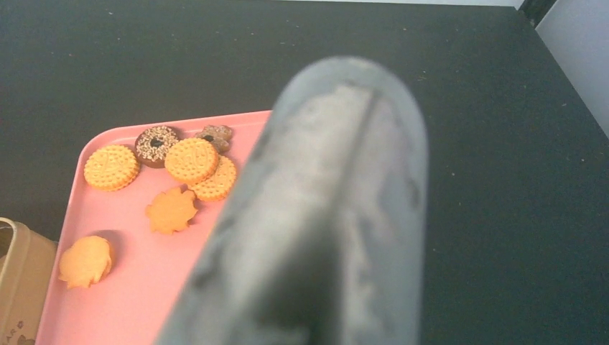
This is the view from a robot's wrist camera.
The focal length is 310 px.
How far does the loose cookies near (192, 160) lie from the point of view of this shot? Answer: 11.1 inches.
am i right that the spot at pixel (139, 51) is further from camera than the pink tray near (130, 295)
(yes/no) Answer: Yes.
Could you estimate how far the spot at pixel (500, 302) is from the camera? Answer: 9.9 inches.
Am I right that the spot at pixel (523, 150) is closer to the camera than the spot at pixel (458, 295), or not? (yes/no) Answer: No.
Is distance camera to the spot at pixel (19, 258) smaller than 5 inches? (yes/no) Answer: No.
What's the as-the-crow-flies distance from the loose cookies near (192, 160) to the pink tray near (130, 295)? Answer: 4.7 inches.
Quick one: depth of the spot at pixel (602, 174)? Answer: 12.6 inches.
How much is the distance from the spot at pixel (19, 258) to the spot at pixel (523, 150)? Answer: 18.0 inches.
